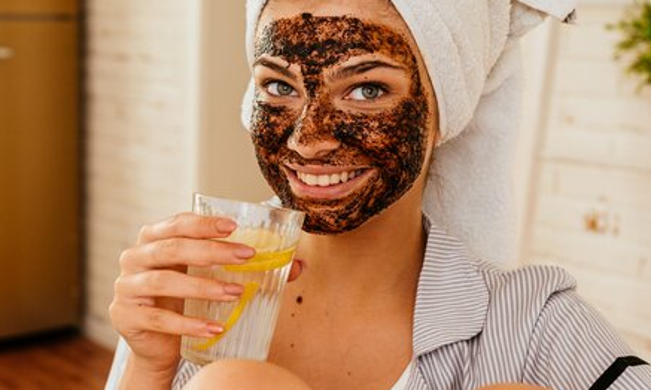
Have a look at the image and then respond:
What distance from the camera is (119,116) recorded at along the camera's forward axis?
12.7 ft

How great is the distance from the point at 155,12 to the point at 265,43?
2.61 metres

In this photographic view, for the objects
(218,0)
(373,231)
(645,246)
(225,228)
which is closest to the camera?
(225,228)

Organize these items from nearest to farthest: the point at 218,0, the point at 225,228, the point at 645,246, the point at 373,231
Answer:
the point at 225,228
the point at 373,231
the point at 645,246
the point at 218,0

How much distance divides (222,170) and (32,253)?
83 cm

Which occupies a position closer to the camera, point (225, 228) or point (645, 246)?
point (225, 228)

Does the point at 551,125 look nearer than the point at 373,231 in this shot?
No

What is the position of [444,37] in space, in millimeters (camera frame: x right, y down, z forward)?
(122, -162, 1105)

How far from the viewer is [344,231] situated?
3.73 feet

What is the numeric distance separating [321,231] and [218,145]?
8.21 ft

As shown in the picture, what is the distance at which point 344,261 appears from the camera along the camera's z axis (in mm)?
1235

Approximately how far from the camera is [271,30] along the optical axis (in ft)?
3.74

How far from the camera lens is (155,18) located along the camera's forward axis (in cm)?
366

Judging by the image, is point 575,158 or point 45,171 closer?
point 575,158

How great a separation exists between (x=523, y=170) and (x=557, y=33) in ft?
1.10

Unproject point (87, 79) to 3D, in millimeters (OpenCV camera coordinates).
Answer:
(-918, -446, 4026)

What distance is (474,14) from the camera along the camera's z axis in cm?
113

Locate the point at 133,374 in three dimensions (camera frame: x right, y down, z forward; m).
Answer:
(-0.20, 0.19, 1.11)

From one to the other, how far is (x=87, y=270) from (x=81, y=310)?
0.16 metres

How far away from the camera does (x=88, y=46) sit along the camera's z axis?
399cm

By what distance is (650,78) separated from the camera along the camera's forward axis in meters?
2.29

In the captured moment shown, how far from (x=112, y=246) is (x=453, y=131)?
2915 mm

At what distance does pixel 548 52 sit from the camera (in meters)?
2.54
